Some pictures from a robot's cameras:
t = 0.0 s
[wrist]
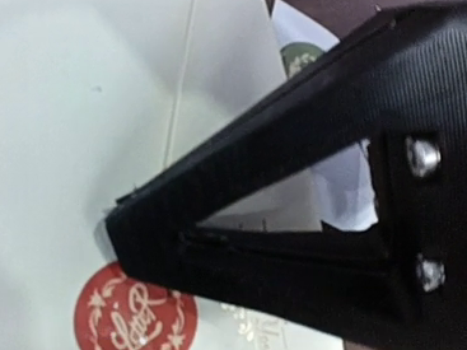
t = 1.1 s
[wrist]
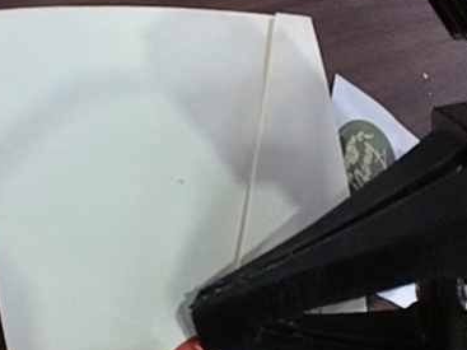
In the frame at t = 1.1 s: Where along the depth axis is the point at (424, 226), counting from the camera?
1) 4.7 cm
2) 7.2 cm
2)
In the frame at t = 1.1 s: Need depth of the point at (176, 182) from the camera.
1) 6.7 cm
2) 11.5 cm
2)
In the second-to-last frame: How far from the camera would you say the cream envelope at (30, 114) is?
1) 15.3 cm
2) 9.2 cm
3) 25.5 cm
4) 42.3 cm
2)
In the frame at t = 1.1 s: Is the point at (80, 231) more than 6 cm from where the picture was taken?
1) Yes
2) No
1)
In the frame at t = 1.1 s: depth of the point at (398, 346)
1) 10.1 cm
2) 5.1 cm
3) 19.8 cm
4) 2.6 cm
1)
